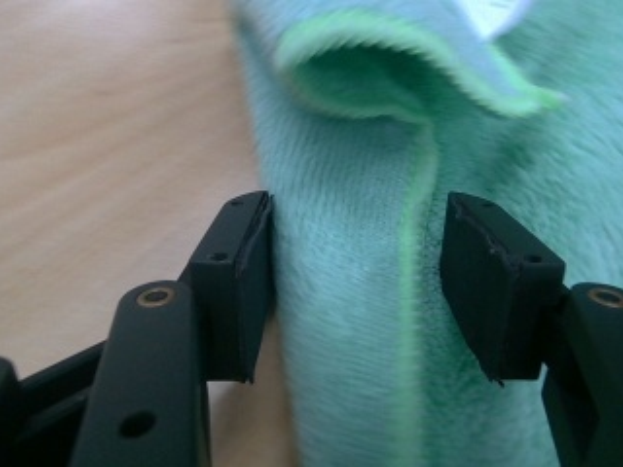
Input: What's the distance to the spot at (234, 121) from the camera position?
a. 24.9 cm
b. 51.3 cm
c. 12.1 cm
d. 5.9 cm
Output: c.
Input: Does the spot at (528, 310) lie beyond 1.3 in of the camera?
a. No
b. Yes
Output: b.
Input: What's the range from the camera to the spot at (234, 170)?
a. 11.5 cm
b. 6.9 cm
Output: a.
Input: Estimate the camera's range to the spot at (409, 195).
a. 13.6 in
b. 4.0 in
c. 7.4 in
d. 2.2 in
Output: b.
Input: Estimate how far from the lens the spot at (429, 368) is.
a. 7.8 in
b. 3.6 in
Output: b.
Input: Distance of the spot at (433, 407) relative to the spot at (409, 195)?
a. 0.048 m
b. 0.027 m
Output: a.
